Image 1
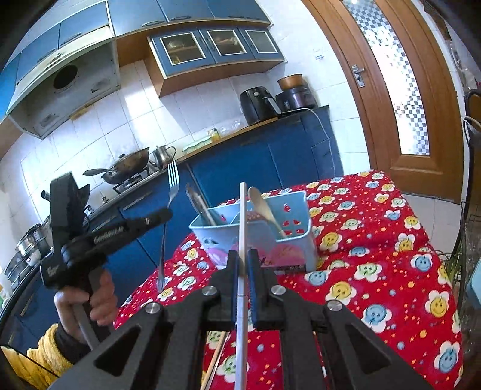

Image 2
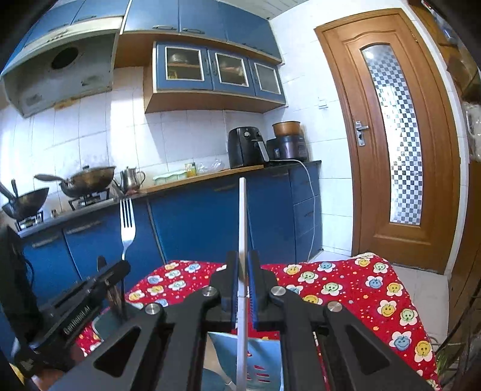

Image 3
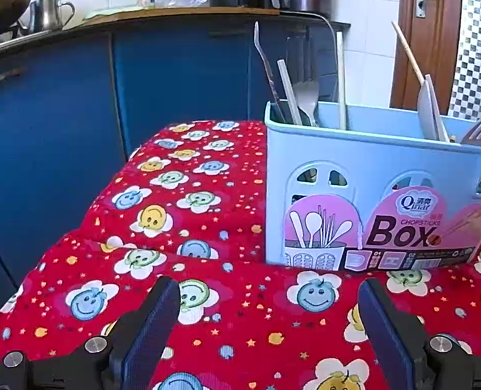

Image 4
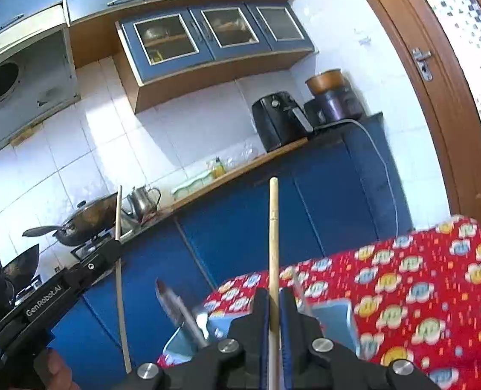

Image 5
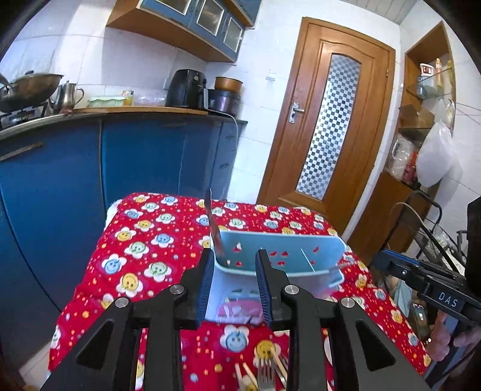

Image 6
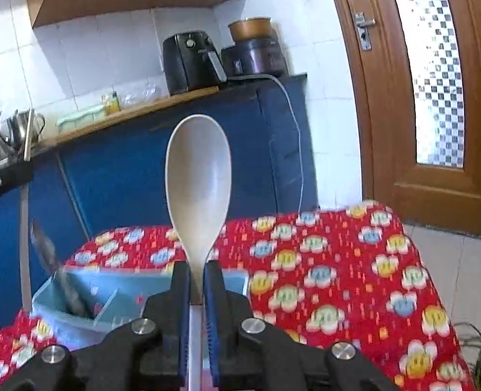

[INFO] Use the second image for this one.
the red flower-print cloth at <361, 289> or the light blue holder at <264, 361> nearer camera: the light blue holder
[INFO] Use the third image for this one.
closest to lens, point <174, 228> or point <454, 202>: point <454, 202>
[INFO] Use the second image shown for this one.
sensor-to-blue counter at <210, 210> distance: 0.81 m
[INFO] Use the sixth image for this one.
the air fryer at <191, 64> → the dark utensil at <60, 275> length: 1.12 m
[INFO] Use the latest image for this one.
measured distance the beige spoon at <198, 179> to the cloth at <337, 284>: 0.26 m
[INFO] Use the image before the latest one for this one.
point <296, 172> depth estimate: 1.48 m
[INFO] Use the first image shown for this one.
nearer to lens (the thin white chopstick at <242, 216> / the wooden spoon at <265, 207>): the thin white chopstick
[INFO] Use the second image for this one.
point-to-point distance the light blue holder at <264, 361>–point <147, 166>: 1.21 m
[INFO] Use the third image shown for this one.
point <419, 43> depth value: 1.17 m
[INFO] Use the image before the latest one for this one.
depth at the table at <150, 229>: 0.33 m
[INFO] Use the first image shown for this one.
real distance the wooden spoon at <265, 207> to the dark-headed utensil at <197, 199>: 0.13 m
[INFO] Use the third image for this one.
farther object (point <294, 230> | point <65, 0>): point <65, 0>
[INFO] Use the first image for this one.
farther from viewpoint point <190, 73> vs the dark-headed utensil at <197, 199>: point <190, 73>
